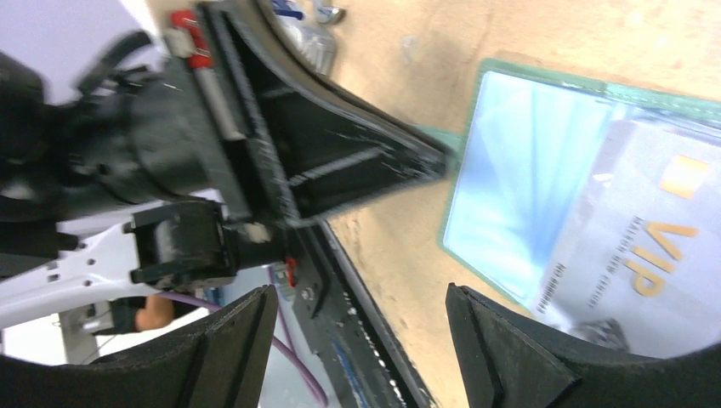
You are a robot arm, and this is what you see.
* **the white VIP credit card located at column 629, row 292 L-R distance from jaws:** right: 10 cm
